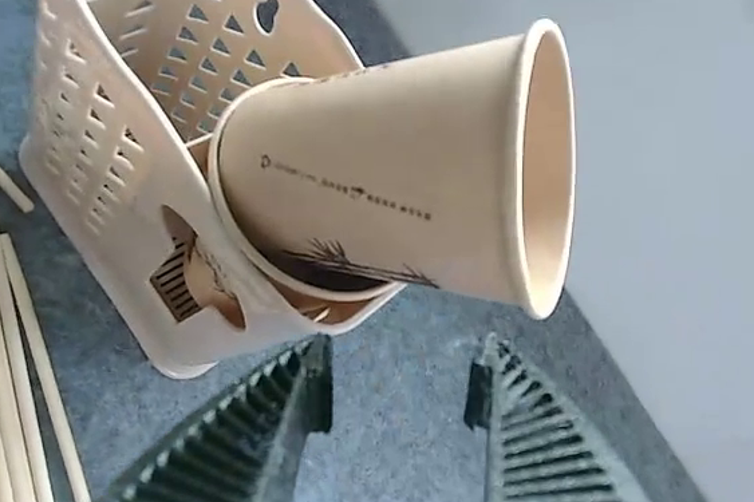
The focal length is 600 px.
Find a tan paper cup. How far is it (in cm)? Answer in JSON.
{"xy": [418, 170], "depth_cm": 13.0}
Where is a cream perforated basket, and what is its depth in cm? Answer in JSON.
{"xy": [172, 14], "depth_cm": 25.4}
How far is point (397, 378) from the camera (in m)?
0.37
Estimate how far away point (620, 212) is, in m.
0.42
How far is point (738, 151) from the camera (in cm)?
35.0
